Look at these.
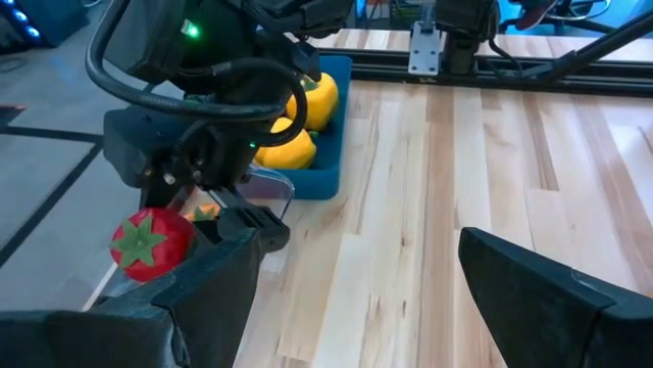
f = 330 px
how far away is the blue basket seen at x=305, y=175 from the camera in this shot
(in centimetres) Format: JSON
{"value_cm": 39.6}
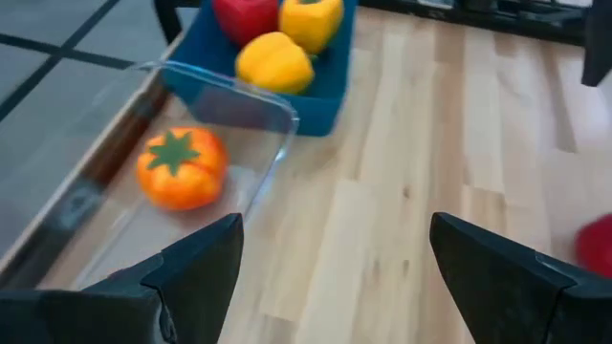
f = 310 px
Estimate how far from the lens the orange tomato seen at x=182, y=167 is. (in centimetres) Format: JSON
{"value_cm": 25.7}
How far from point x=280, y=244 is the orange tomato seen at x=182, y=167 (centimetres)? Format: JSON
{"value_cm": 11.1}
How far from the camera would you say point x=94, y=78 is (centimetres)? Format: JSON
{"value_cm": 154.6}
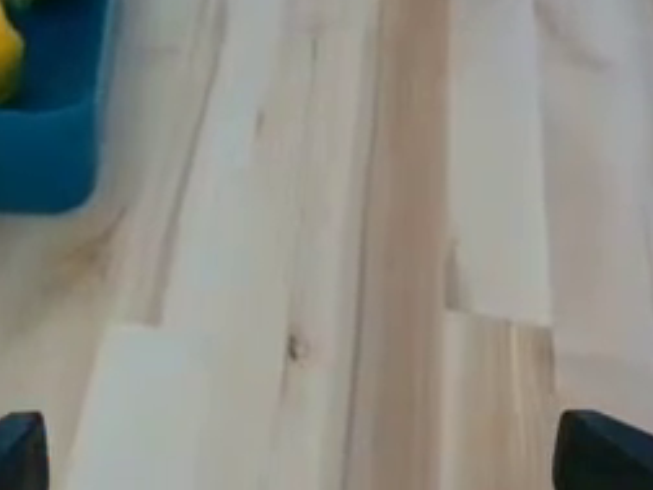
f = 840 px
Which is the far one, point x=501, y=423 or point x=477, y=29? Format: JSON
{"value": "point x=477, y=29"}
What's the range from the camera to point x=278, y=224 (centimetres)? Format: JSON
{"value_cm": 35.6}
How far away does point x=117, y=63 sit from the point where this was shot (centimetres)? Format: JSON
{"value_cm": 39.6}
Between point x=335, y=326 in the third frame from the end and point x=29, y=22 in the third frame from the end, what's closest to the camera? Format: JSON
{"value": "point x=335, y=326 in the third frame from the end"}
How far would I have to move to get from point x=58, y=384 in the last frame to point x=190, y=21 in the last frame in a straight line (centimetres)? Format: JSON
{"value_cm": 20.4}
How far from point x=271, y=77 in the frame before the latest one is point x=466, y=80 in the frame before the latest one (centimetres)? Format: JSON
{"value_cm": 26.9}
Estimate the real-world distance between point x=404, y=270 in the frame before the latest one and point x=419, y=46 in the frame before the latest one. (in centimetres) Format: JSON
{"value_cm": 32.8}
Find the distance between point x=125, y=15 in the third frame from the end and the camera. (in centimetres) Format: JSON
{"value_cm": 18.6}
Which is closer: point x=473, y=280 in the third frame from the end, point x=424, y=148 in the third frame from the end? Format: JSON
{"value": "point x=473, y=280 in the third frame from the end"}
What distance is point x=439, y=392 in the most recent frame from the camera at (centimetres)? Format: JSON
{"value_cm": 32.1}
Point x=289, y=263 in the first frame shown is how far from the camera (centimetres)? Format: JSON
{"value_cm": 38.7}
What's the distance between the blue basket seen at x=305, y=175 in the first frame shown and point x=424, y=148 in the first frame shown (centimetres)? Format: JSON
{"value_cm": 19.5}
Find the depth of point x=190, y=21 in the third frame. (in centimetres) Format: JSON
{"value_cm": 41.9}
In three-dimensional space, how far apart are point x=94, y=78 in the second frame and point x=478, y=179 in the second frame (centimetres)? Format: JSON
{"value_cm": 182.1}
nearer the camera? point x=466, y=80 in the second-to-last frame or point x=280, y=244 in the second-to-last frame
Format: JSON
{"value": "point x=280, y=244 in the second-to-last frame"}
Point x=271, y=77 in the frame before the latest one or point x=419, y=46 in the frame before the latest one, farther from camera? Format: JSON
{"value": "point x=419, y=46 in the frame before the latest one"}
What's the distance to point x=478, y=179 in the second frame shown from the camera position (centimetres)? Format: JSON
{"value_cm": 33.4}
